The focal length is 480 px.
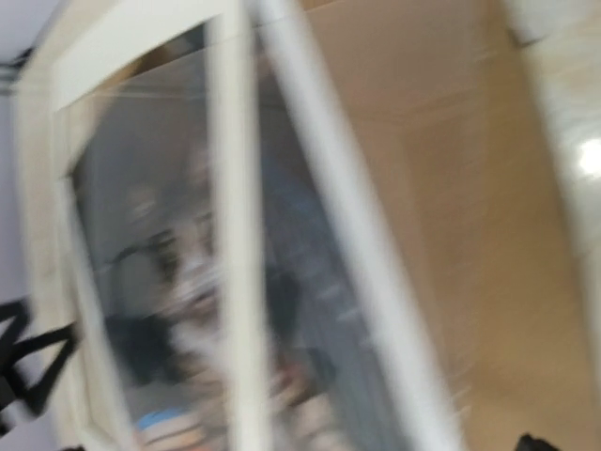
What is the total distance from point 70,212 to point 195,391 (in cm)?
21.9

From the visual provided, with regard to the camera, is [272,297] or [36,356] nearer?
[272,297]

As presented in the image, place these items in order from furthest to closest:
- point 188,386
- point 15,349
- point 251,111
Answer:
1. point 15,349
2. point 188,386
3. point 251,111

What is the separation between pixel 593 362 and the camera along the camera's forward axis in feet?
0.40

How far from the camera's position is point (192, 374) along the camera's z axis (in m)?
0.27

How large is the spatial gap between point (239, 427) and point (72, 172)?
26.9 centimetres

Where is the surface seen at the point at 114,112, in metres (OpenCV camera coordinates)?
(-0.129, -0.080, 0.323)

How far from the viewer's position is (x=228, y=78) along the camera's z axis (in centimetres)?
23.1

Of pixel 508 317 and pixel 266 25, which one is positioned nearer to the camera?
pixel 508 317

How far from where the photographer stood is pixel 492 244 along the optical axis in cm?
14.4

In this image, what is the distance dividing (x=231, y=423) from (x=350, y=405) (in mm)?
89

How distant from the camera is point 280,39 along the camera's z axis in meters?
0.20

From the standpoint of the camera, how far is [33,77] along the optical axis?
482 mm

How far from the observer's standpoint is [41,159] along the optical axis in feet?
1.51

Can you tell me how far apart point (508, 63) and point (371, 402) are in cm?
13.2

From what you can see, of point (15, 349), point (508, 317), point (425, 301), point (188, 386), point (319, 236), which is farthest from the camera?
point (15, 349)

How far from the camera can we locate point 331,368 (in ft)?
0.64

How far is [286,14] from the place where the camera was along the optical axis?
20.1 centimetres

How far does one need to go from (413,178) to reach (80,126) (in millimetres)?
311

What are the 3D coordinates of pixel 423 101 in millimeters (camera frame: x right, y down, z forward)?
(44, -42, 159)

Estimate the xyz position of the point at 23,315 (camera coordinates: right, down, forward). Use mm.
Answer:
(-175, 57, 280)

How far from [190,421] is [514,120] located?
0.24 m
